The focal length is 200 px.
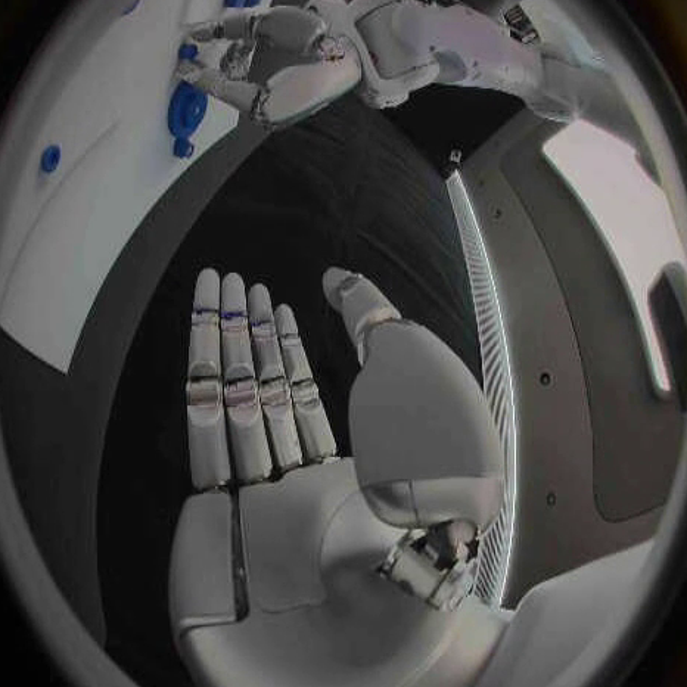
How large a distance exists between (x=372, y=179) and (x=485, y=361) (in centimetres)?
140.2

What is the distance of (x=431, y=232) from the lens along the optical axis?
1443mm

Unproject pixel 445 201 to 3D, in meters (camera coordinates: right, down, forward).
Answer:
(1.299, -1.439, 2.050)

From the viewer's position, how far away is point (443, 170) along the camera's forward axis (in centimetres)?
228.6

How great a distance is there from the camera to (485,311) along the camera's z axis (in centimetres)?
156.5

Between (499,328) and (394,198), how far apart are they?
1258mm

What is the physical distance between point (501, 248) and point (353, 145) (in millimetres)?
1566

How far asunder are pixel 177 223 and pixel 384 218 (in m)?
1.088

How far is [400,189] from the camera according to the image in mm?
1320

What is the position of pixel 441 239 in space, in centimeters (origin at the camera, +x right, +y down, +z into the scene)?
(87.8, -74.4, 154.3)

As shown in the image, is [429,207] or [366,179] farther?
[429,207]

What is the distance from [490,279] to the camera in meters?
1.575

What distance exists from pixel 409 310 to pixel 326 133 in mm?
1032

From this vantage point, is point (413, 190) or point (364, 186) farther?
point (413, 190)

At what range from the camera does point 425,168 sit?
1934 millimetres

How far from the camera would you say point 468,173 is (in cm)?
197.8

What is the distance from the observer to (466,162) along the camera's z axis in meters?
2.011

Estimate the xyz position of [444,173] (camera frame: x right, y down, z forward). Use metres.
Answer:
(1.527, -2.051, 2.319)

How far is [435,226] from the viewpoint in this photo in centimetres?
154.5

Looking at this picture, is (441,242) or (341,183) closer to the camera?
(341,183)

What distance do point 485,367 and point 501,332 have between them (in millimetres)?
349
